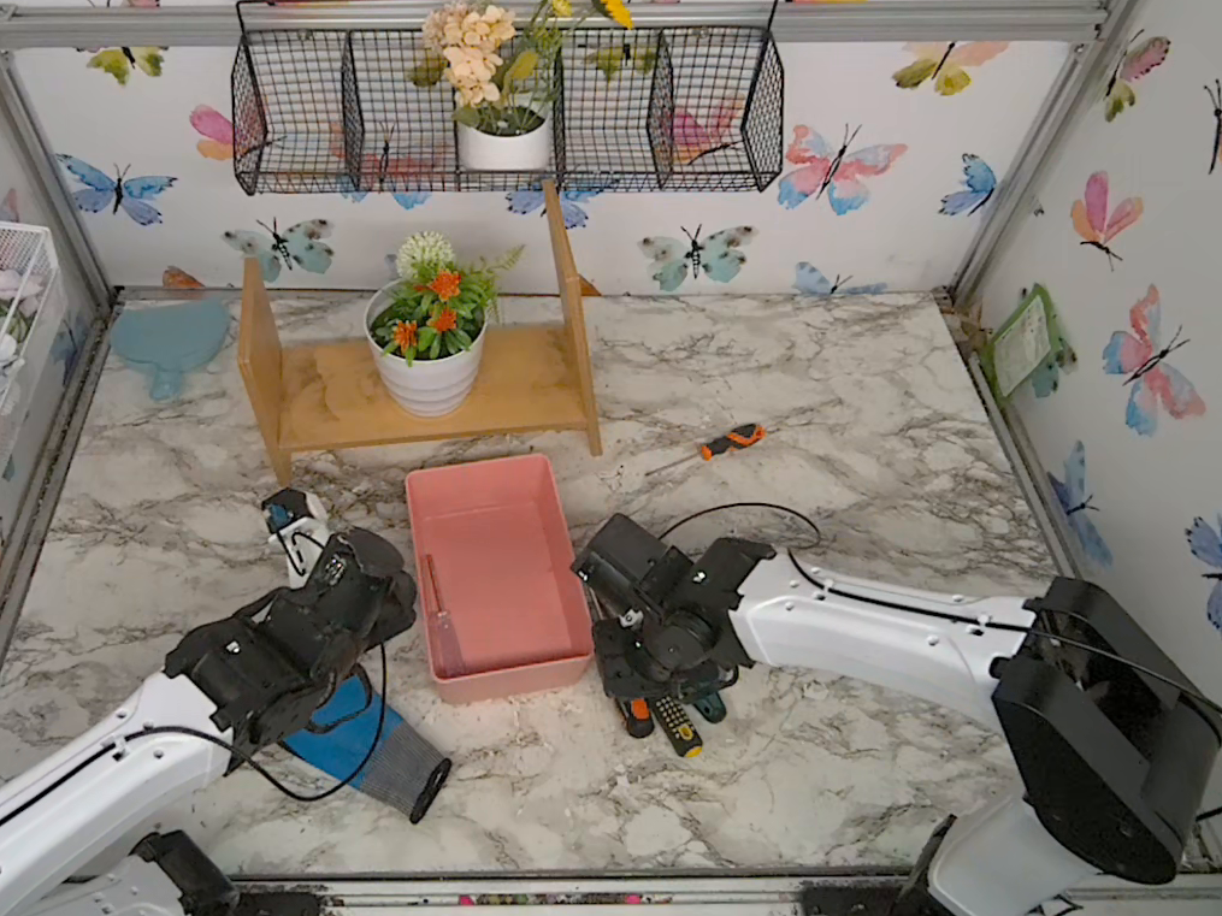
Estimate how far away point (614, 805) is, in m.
0.83
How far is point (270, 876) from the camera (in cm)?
79.0
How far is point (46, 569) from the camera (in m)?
0.98
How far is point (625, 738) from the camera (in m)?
0.86
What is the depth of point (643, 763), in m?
0.85
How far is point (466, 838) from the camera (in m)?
0.81
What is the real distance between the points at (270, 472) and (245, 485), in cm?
4.0
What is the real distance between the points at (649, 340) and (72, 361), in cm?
77.4
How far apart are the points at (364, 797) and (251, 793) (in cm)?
10.6
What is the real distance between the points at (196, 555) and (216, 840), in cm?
29.2
